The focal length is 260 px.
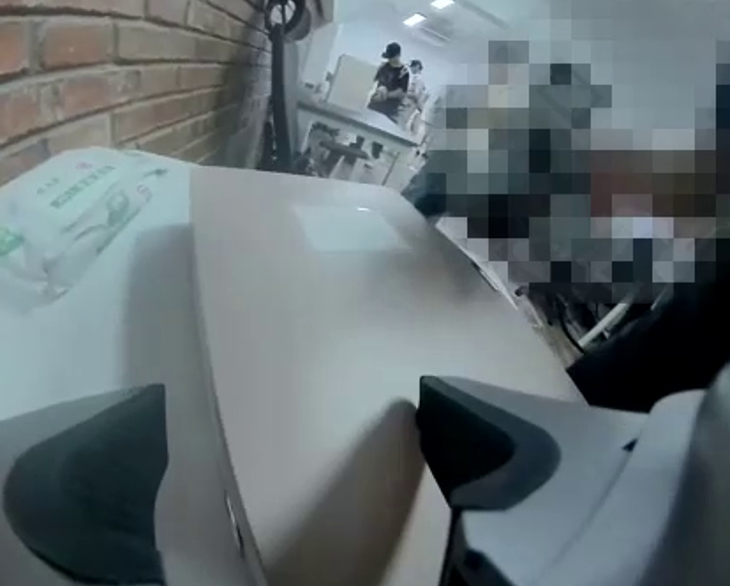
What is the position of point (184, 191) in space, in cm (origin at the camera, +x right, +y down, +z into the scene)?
(-19.3, -10.9, 23.0)

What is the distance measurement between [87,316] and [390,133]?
1.427 m

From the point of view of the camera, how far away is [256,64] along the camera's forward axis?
25.63 inches

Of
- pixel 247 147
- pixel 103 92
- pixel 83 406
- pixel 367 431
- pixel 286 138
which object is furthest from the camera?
pixel 247 147

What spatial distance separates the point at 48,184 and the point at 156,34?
0.979ft

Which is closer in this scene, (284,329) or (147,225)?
(284,329)

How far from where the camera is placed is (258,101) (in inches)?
33.31

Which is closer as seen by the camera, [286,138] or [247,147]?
[286,138]

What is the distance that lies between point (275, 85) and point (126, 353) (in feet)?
2.309

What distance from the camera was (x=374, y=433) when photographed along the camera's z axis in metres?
0.090

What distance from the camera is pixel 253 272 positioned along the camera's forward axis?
106mm

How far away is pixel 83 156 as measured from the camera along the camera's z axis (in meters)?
0.140

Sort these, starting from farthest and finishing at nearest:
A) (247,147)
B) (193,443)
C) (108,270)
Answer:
(247,147) > (108,270) > (193,443)

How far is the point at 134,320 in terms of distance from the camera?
130mm

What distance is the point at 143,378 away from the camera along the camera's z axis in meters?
0.114

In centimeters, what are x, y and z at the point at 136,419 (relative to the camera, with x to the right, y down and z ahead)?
(-5.7, 3.7, 5.2)

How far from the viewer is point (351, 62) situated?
130.5cm

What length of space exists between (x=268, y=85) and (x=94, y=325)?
1.256 m

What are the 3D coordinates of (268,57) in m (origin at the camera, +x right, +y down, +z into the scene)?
(-0.324, -0.920, 0.752)

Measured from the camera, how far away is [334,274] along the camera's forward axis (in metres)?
0.125

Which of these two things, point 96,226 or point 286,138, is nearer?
point 96,226

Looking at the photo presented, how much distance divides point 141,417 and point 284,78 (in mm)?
750

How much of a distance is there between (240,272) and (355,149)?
127.2 centimetres
